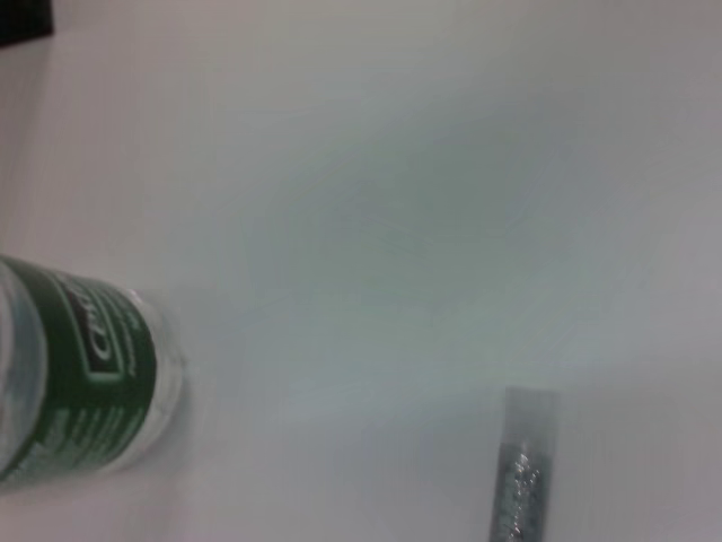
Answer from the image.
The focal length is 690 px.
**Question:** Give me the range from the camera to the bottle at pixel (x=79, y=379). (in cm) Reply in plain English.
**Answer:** The bottle at pixel (x=79, y=379) has a depth from the camera of 16.0 cm.

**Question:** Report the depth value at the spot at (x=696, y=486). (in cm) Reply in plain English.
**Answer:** The distance from the camera to the spot at (x=696, y=486) is 19.7 cm.

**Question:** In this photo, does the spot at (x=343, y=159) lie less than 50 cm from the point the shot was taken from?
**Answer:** Yes

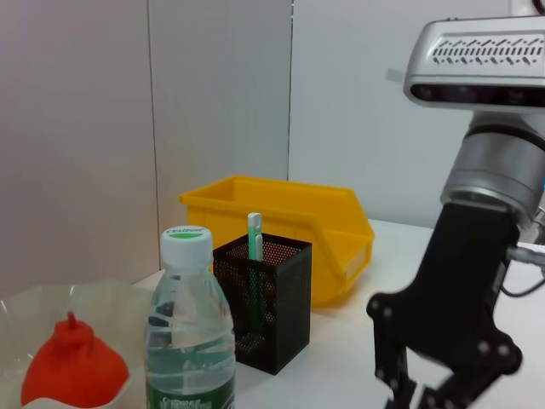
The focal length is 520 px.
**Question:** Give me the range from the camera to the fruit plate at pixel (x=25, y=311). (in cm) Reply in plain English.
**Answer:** The fruit plate at pixel (x=25, y=311) has a depth from the camera of 51.1 cm.

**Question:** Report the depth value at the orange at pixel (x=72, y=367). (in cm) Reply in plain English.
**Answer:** The distance from the camera to the orange at pixel (x=72, y=367) is 40.7 cm.

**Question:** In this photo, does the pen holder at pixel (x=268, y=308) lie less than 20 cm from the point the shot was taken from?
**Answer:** No

